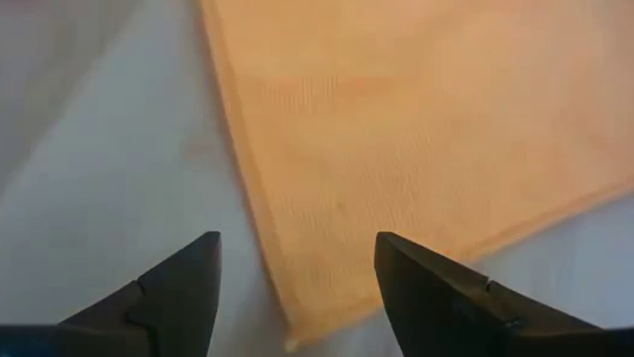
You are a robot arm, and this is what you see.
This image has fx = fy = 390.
my fingertips and the orange towel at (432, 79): how far apart? 12.6 centimetres
